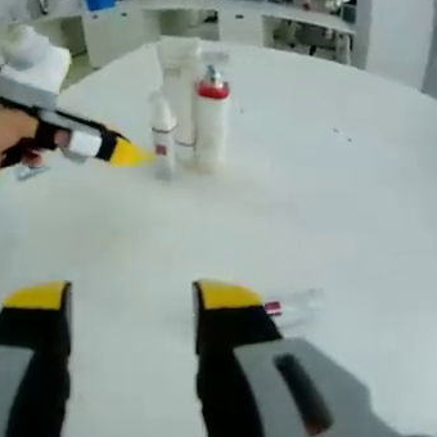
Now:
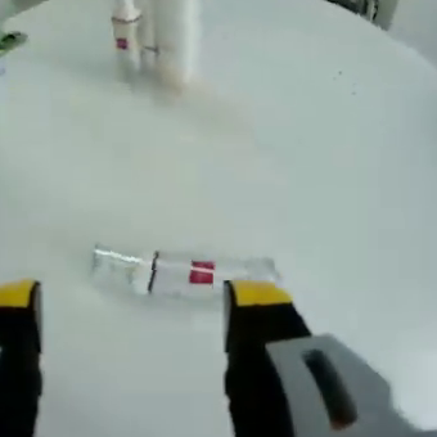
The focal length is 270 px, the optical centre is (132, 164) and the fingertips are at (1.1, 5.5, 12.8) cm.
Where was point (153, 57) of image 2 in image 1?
[190, 153]
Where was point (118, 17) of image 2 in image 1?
[158, 128]
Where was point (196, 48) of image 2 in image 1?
[227, 141]
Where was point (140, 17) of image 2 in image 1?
[177, 124]
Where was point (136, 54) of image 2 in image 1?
[173, 157]
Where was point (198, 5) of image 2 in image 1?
[229, 107]
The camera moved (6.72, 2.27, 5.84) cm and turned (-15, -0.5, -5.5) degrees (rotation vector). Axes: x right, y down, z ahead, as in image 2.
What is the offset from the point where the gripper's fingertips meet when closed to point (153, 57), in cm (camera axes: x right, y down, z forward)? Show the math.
Same point in image 1: (190, 153)
Lens distortion: small
With the camera's turn undone = (190, 153) rotated by (15, 0.5, 5.5) degrees = (199, 86)
Parallax in x = 199 − 153 = 46 px
Pixels from centre = 199 − 132 = 67 px
Depth = (focal length × move right − pixels from centre × move ahead) ÷ parallax = (270 × 6.72 − 67 × 5.84) ÷ 46 = (1814.4 − 391.28) ÷ 46 = 1423.12 ÷ 46 = 30.9 cm
Right of the camera ≈ 2.6 cm
Down from the camera ≈ -13.0 cm
From the fingertips = (right, down, depth) − fingertips = (2.6, -13.0, 30.9) − (1.1, 5.5, 12.8) = (1.5, -18.5, 18.1) cm
Between the fingers? no
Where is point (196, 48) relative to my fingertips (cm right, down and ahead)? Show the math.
Same point in image 1: (227, 141)
Lens distortion: noticeable, but triangulation still works here
With the camera's turn undone = (227, 141) rotated by (15, 0.5, 5.5) degrees = (240, 77)
Parallax in x = 240 − 196 = 44 px
Pixels from centre = 240 − 132 = 108 px
Depth = (focal length × move right − pixels from centre × move ahead) ÷ parallax = (270 × 6.72 − 108 × 5.84) ÷ 44 = (1814.4 − 630.72) ÷ 44 = 1183.68 ÷ 44 = 26.9 cm
Right of the camera ≈ 6.9 cm
Down from the camera ≈ -12.6 cm
From the fingertips = (right, down, depth) − fingertips = (6.9, -12.6, 26.9) − (1.1, 5.5, 12.8) = (5.8, -18.1, 14.1) cm
Between the fingers? no
